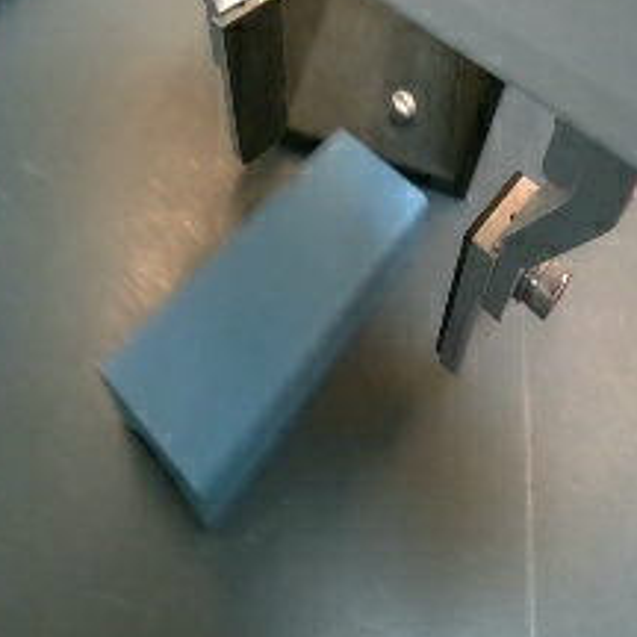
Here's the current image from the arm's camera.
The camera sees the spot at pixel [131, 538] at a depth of 12.0 cm.
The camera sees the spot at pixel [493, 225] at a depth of 10.3 cm.
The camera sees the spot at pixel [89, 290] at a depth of 15.2 cm.
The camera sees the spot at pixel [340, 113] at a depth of 19.3 cm.
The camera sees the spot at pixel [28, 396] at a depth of 13.4 cm.
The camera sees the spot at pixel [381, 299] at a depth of 16.1 cm.
